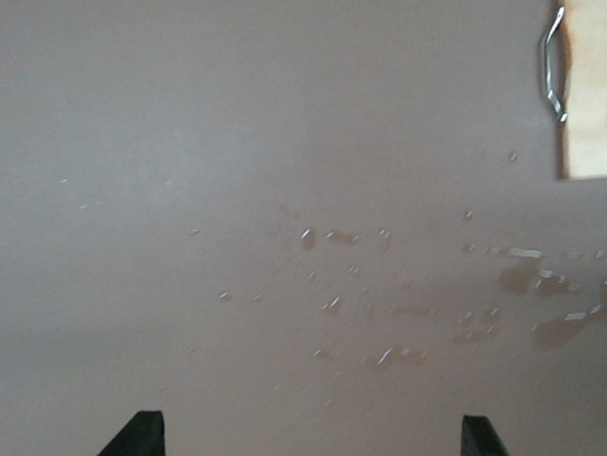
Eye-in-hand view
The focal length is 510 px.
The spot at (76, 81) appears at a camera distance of 56 centimeters.
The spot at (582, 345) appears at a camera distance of 54 centimeters.
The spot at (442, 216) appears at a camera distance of 54 centimeters.
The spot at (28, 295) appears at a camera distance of 59 centimeters.
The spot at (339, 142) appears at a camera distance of 55 centimeters.
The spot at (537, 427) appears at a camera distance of 56 centimeters.
